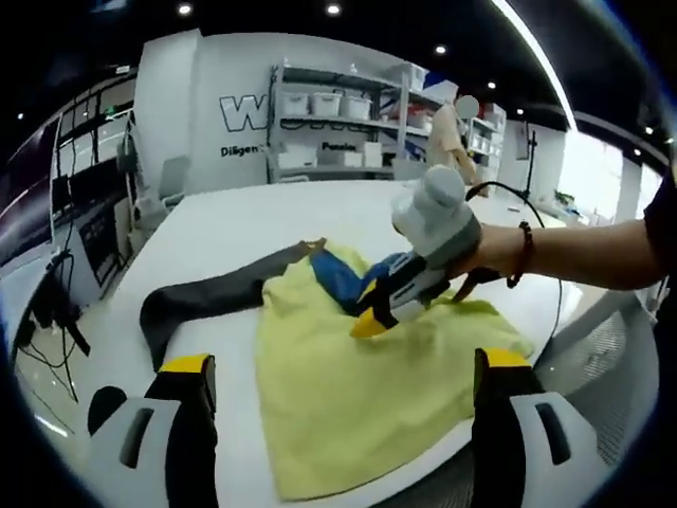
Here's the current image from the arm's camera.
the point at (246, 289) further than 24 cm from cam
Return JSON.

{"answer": true}

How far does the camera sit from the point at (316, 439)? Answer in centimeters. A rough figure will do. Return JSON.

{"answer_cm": 14}

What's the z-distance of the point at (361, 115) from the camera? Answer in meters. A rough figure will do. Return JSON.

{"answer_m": 2.13}

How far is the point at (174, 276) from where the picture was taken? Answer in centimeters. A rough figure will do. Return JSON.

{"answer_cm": 35}

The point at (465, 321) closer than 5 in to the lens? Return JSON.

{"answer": false}

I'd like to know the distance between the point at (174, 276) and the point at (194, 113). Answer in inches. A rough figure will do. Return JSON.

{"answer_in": 100}

